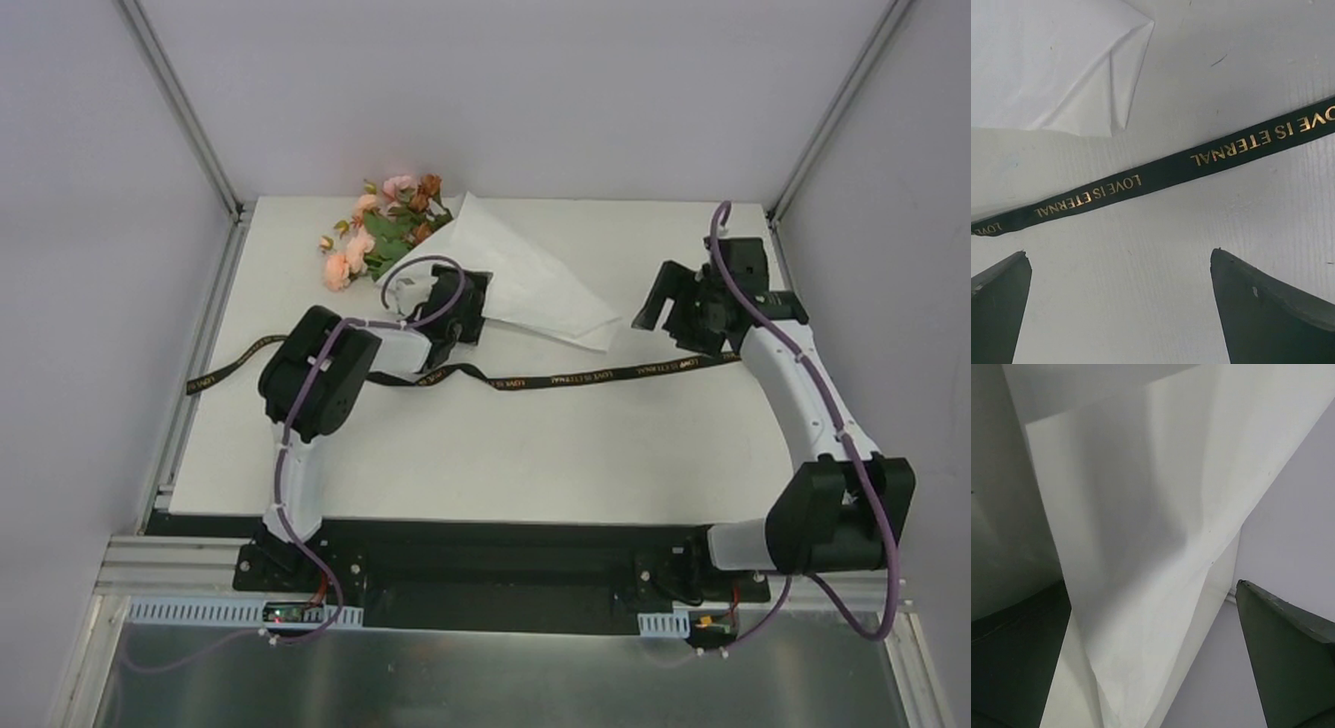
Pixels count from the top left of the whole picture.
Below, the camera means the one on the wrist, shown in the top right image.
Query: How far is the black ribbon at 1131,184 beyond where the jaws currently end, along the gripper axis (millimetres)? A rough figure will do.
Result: 132
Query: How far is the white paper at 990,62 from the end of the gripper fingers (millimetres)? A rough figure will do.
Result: 261
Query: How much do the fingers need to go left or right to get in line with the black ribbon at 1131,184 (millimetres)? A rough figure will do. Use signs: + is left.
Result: -8
